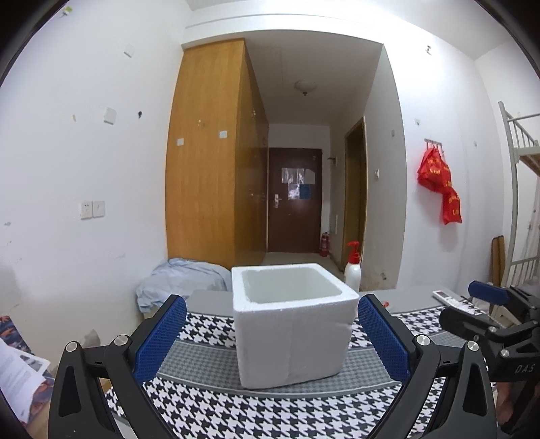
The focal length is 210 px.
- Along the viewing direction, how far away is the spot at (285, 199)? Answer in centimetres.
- 393.5 cm
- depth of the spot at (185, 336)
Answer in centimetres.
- 39.8 cm
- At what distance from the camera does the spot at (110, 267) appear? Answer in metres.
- 0.907 m
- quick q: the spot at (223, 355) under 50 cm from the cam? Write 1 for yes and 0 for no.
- 1
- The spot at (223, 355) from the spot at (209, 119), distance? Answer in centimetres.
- 156.7 cm
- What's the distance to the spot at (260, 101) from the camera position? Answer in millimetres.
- 2497 mm
